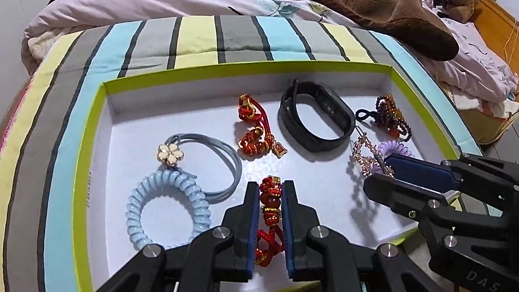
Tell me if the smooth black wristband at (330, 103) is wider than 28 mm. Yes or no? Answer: Yes.
